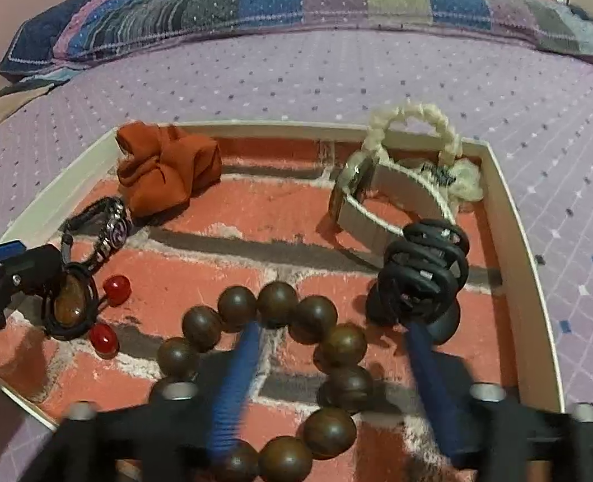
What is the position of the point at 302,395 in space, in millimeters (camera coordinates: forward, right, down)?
(137, 1, 66)

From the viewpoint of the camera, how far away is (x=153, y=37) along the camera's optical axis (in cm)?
77.6

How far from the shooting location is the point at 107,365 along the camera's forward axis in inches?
5.99

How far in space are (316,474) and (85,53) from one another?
1173 mm

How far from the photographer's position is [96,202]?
0.756 feet

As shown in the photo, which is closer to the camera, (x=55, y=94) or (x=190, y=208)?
(x=190, y=208)

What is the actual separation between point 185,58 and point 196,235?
0.601 m

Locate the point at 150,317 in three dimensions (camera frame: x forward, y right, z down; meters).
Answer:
(0.173, -0.079, 0.041)

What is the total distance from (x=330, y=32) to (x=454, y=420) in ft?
2.688

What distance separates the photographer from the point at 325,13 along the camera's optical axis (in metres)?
0.711

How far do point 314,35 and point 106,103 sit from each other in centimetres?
46.4

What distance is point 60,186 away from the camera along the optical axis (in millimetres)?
238

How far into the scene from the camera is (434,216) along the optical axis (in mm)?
188

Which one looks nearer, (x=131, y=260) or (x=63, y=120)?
(x=131, y=260)

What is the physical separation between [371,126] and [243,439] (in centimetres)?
20.7

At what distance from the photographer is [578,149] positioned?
0.896 feet

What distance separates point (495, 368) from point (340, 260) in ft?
0.330

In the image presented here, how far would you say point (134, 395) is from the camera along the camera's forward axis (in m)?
0.140

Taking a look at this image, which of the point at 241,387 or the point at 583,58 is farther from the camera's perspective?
the point at 583,58

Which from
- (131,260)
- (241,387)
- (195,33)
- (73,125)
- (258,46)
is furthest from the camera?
(195,33)

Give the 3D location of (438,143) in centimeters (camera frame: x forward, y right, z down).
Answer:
(22.5, 10.0, -7.0)

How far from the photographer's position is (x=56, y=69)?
2.643 feet

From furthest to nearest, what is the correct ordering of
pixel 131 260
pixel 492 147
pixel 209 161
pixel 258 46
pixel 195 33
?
pixel 195 33, pixel 258 46, pixel 492 147, pixel 209 161, pixel 131 260
